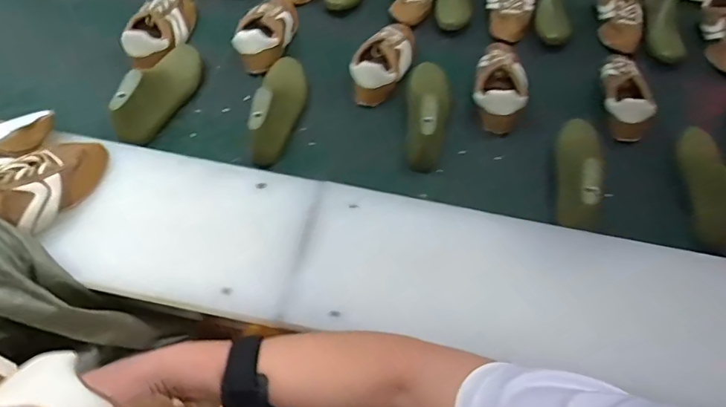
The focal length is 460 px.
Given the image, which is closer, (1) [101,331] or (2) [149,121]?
(1) [101,331]

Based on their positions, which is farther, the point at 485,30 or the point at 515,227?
the point at 485,30

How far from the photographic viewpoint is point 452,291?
2.645ft

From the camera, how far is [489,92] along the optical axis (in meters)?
0.877

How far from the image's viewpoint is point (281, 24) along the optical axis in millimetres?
985

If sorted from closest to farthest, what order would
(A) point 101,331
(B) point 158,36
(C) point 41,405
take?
(C) point 41,405
(A) point 101,331
(B) point 158,36

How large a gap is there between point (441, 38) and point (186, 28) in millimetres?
568

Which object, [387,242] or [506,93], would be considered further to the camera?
[506,93]

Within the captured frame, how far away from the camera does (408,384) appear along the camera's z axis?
0.342 metres

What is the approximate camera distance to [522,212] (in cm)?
85.5

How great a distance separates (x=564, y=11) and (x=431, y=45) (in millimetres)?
339

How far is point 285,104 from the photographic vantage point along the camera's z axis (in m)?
0.828

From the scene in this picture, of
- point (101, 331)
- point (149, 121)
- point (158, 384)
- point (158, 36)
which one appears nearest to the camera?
point (158, 384)

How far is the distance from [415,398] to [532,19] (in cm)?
103.7

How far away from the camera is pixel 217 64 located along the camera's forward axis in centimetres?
96.9

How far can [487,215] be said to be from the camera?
72.7 cm

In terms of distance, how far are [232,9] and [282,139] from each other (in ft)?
1.658

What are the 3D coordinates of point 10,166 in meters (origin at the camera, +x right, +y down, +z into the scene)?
(-0.488, -0.051, 0.635)

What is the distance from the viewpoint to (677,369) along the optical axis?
713 millimetres

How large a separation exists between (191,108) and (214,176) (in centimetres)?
24.4

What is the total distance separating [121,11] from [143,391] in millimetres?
983

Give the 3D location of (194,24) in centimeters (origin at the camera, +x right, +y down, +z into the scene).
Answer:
(-37.5, -39.9, 102.1)

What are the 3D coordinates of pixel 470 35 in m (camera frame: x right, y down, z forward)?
(0.267, -0.418, 1.137)
